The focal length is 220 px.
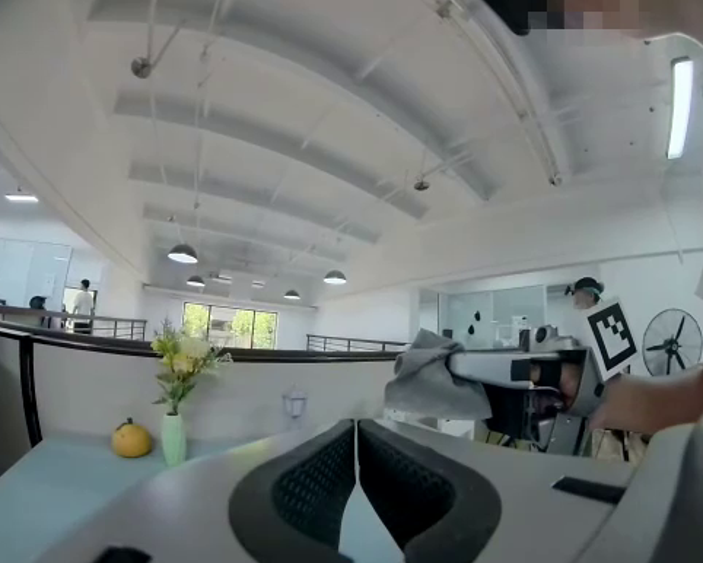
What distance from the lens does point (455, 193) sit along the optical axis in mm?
3725

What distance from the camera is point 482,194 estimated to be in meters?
3.365

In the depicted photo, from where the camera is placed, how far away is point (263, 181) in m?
3.831

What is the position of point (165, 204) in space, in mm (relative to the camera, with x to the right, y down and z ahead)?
(-3885, -1742, 3780)

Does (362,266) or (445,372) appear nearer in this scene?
(445,372)

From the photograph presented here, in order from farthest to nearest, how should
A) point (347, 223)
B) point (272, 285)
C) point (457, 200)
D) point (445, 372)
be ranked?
point (272, 285)
point (347, 223)
point (457, 200)
point (445, 372)

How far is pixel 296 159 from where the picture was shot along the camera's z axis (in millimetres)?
3105

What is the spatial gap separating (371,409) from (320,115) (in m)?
3.269

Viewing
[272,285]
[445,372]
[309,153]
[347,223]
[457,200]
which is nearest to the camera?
[445,372]

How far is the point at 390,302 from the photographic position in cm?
499.0

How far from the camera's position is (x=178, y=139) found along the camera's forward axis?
2533 mm

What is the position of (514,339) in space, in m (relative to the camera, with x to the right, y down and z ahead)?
(3.551, 1.159, 4.020)

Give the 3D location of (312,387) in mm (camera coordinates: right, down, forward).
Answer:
(-131, 354, 675)

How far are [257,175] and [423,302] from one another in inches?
175.69

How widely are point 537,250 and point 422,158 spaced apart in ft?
7.258

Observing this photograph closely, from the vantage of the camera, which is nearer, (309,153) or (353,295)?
(309,153)

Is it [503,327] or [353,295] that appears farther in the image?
[353,295]

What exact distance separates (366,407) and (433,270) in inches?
153.40

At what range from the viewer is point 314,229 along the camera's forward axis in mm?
5158

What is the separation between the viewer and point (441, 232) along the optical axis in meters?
4.319

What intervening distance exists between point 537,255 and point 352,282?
14.382 feet

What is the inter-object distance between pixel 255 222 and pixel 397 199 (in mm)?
3161

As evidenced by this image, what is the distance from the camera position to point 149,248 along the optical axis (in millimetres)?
4406
